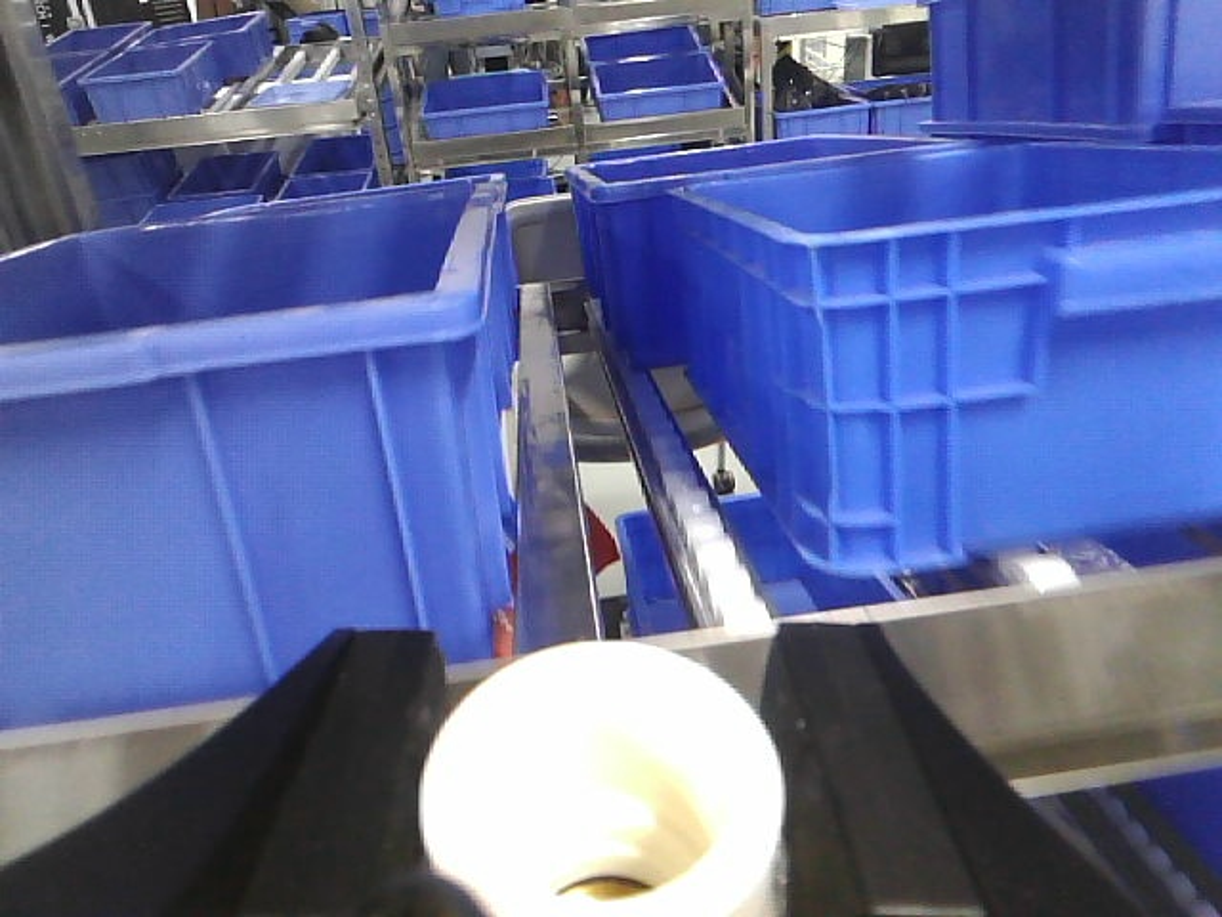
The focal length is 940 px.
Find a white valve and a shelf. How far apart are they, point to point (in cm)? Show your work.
White valve: at (602, 791), depth ≈ 11.0 cm
Shelf: at (1070, 660), depth ≈ 39.4 cm
Gap across the image ≈ 20.7 cm
Depth gap = 39.4 − 11.0 = 28.4 cm
Distance = √(gap across the image² + depth gap²) = √(20.7² + 28.4²) = 35.1 cm
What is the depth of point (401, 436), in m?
0.37
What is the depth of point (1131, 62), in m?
0.82
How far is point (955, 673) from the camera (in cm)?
39.1
